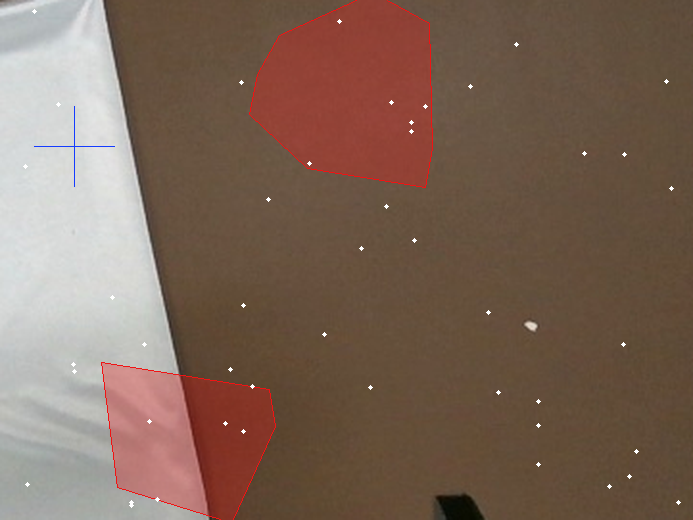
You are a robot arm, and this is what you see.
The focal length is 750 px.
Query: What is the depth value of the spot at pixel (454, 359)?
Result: Roughly 647 mm.
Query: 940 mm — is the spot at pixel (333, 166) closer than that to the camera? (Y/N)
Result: Y.
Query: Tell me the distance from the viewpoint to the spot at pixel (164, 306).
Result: That's 618 mm.
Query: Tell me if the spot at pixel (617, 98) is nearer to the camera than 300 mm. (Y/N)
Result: N.
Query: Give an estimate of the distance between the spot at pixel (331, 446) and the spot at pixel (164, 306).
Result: Close to 187 mm.
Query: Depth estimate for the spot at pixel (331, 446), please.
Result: Estimated at 644 mm.
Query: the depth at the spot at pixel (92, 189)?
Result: Its depth is about 603 mm.
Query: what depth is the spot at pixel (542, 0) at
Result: I'd estimate 628 mm.
